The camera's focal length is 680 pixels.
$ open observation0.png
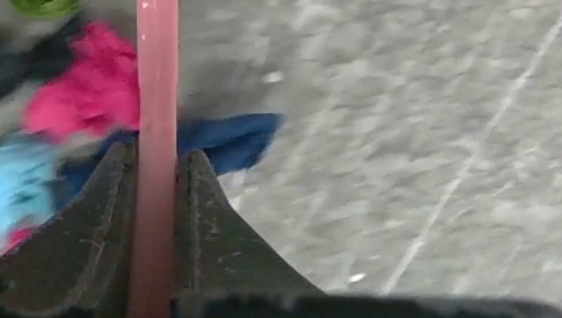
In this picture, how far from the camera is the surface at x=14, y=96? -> 0.281 meters
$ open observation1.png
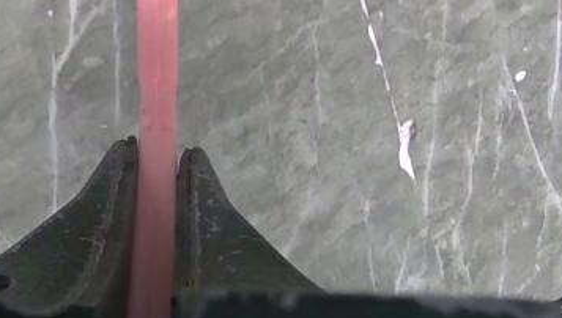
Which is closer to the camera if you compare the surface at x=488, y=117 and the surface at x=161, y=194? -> the surface at x=161, y=194
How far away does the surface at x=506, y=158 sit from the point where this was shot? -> 0.406 meters
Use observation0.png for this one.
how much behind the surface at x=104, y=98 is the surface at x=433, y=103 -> 0.104 meters
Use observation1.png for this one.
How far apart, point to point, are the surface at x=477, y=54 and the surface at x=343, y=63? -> 0.084 meters
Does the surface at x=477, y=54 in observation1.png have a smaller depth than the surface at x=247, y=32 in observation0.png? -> no
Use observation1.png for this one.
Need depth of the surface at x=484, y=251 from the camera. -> 0.407 meters
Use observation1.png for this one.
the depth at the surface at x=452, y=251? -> 0.398 meters
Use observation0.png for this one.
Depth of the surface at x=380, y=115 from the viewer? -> 0.366 meters
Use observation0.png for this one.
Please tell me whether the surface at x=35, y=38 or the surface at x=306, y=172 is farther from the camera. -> the surface at x=306, y=172
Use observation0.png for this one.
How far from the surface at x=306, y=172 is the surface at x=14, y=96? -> 0.155 meters
